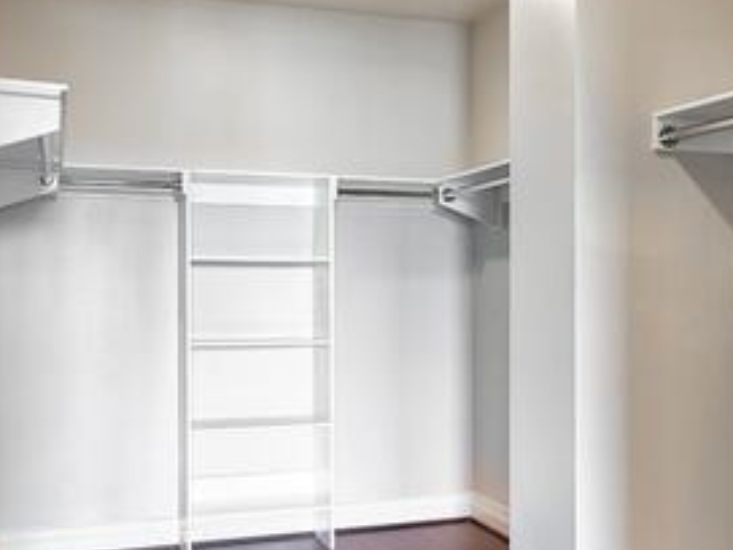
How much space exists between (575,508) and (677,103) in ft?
3.94

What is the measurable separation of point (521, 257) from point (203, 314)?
1.79 meters

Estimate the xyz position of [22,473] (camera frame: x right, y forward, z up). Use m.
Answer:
(-1.39, 4.13, -0.81)

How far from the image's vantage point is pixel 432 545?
422 cm

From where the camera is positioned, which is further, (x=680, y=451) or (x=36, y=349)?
(x=36, y=349)

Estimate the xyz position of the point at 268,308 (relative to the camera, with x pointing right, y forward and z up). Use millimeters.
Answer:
(-427, 4449, -154)

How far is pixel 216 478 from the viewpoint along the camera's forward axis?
4.40m

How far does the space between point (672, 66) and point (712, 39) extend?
6.6 inches

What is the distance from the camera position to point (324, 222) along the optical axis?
4273 mm

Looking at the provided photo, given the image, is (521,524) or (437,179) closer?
(521,524)

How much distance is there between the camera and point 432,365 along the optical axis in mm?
4665

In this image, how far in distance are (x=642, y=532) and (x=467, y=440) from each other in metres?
1.97

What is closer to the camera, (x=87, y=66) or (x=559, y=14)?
(x=559, y=14)

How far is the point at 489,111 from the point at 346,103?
2.18 feet

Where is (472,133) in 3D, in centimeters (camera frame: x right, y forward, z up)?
(52, 477, 68)

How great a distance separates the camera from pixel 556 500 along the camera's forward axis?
281 cm

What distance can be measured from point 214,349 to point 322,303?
502 mm

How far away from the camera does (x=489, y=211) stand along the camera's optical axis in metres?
4.33

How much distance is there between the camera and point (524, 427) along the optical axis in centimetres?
302

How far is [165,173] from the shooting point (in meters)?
4.00

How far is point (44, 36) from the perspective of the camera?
4.23 metres
